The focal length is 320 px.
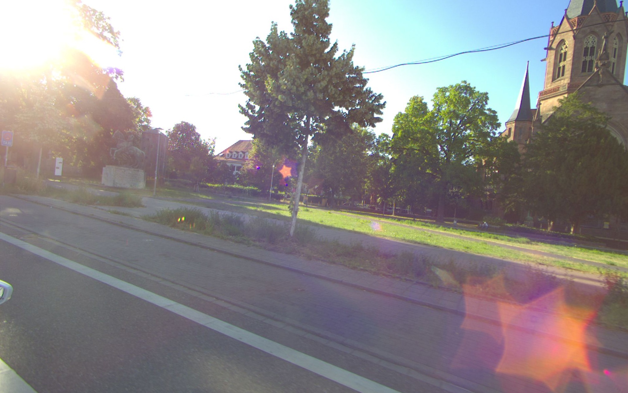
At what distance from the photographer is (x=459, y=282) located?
696 cm

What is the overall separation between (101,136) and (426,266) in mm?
37301

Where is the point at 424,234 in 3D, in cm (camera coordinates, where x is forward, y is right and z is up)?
(1789, 603, -157)

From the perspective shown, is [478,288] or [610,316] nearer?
[610,316]

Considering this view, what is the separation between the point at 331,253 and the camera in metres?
8.39

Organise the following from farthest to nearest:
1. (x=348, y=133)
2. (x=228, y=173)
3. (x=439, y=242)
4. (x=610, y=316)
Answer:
(x=228, y=173) > (x=439, y=242) > (x=348, y=133) > (x=610, y=316)

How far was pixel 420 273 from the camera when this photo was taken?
22.9 feet

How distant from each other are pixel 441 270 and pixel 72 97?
3759cm

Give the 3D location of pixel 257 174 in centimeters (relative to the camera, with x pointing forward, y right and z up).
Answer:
(5010, -900, 465)

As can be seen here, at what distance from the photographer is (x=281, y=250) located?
8173 mm

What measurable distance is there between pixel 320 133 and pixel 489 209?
6887 cm

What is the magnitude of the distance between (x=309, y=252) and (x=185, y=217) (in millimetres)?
5272

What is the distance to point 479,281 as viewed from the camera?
675cm

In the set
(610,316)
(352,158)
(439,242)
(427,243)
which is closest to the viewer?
(610,316)

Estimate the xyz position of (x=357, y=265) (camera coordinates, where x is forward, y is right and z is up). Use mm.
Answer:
(7393, 971, -1316)

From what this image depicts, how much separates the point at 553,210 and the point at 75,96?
51.7 m

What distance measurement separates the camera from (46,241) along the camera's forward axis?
6957 millimetres

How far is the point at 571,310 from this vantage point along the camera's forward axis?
5.58m

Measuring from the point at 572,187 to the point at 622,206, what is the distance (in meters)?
3.96

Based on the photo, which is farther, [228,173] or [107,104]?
[228,173]

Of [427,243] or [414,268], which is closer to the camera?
[414,268]

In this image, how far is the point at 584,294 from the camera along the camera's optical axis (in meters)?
6.27

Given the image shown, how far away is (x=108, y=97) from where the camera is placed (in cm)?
3194
